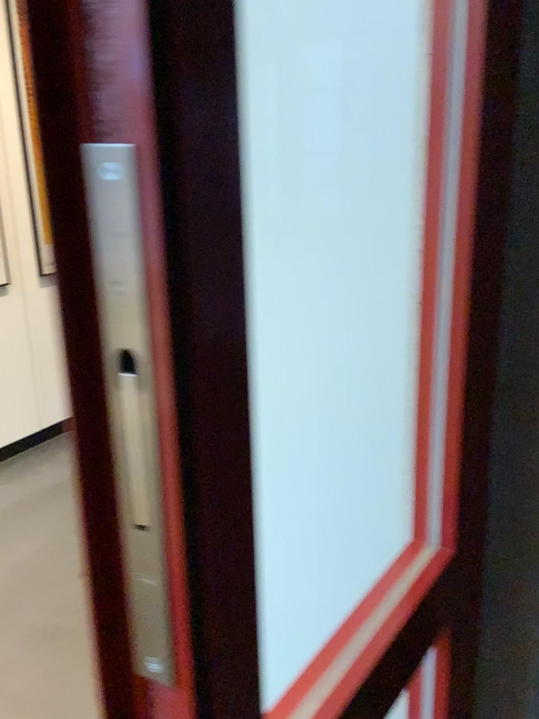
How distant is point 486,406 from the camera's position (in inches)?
36.8

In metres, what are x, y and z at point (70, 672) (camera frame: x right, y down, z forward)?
(-0.59, 0.93, 2.31)

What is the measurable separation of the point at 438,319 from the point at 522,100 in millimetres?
252

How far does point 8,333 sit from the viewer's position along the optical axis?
3655 mm

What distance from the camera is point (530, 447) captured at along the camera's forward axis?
98 centimetres

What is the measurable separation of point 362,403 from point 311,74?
1.70 feet

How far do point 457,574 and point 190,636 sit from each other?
0.51 m

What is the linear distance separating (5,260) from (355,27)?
9.29 ft

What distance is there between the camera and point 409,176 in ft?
3.72

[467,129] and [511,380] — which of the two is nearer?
[467,129]

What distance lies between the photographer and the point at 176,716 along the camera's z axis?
0.53 meters

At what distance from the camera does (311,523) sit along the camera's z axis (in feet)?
4.31

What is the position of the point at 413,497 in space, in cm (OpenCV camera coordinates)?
(17, 16, 92)

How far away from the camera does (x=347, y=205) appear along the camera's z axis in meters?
1.18

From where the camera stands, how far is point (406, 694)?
1.00m

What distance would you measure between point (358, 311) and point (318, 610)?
0.53 metres

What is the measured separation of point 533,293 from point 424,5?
0.38 metres

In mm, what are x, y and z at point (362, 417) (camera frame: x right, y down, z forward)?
(154, 96, 1280)

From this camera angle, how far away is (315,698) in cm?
69
